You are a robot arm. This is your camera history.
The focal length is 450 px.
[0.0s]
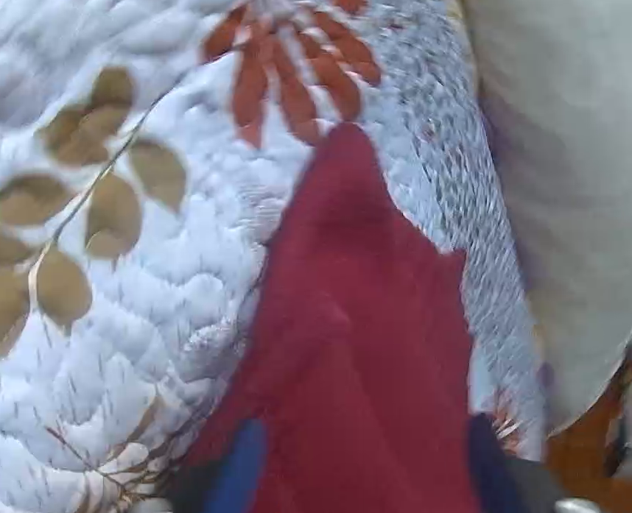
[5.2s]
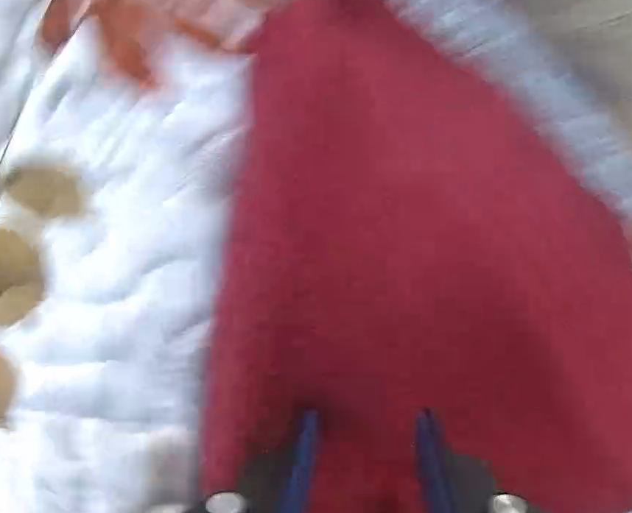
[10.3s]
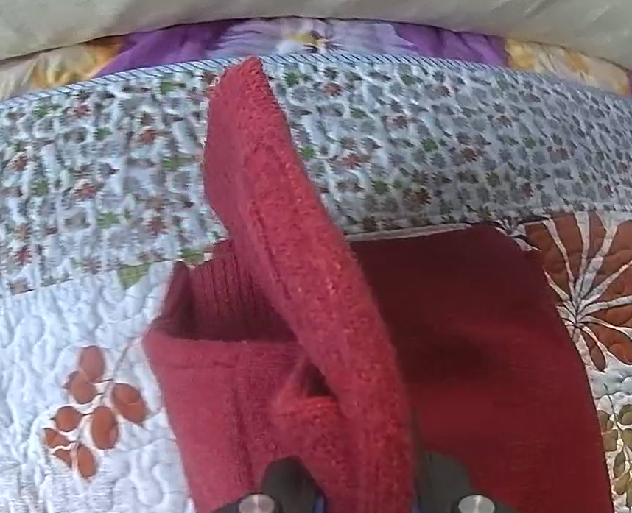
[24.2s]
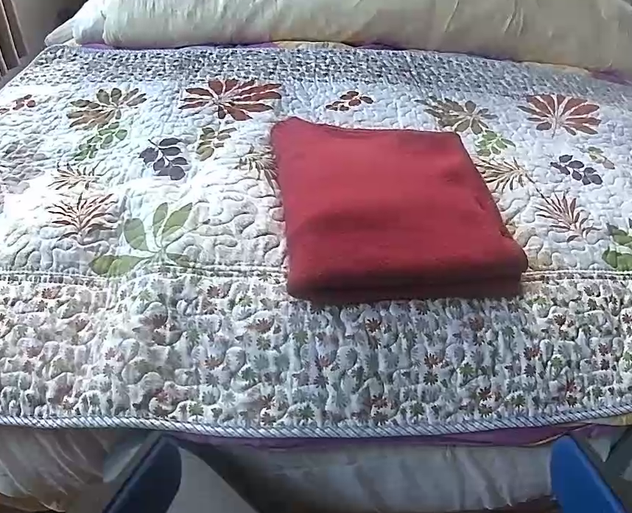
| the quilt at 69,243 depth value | 461 mm |
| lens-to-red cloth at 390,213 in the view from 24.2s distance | 445 mm |
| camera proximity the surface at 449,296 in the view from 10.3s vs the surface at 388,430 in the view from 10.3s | the surface at 388,430 in the view from 10.3s |
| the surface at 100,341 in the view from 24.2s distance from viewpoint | 407 mm |
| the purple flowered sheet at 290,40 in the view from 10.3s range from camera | 355 mm |
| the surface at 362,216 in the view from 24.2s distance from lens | 440 mm |
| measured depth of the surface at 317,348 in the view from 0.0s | 202 mm |
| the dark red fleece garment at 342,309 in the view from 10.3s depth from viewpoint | 91 mm |
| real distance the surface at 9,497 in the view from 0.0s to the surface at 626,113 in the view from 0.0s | 557 mm |
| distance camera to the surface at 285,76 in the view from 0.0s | 198 mm |
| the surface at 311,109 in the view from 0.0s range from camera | 218 mm |
